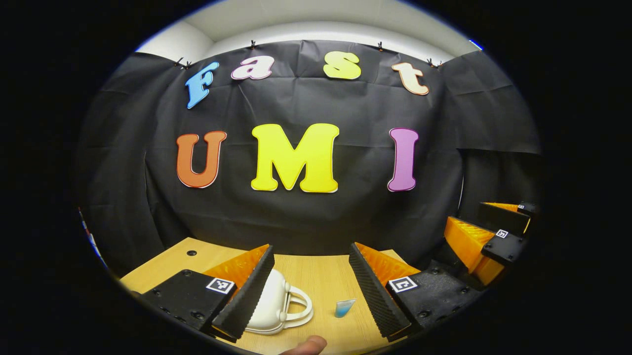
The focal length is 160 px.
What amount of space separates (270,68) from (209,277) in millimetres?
858

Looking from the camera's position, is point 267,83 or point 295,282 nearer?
point 295,282

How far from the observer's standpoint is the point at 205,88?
55.2 cm

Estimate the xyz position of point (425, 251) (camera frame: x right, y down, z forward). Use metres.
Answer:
(0.610, 0.451, 0.620)

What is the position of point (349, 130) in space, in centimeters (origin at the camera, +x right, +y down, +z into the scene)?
(13.7, -22.1, 59.2)

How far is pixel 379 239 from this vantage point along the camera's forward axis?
62.6cm

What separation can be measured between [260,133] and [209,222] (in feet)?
1.689

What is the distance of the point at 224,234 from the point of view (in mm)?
591

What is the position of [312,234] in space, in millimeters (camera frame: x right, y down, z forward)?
(-12, 261, 611)

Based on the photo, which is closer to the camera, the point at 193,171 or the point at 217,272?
the point at 217,272

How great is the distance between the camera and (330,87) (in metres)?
0.582

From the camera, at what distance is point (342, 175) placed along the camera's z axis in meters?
0.596

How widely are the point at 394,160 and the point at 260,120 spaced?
0.588 metres

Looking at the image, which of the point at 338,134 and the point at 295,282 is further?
the point at 338,134

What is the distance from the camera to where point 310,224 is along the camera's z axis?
0.607 m

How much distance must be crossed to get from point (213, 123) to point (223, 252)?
2.152 ft

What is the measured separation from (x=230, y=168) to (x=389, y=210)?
706 mm

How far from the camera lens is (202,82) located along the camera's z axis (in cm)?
53.8

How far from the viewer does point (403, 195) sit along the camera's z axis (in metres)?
0.611

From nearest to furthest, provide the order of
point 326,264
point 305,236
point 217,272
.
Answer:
point 217,272, point 326,264, point 305,236

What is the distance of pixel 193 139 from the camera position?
57.5 centimetres

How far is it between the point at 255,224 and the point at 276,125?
46.8 centimetres

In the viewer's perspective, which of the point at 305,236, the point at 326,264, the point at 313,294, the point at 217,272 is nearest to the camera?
the point at 217,272
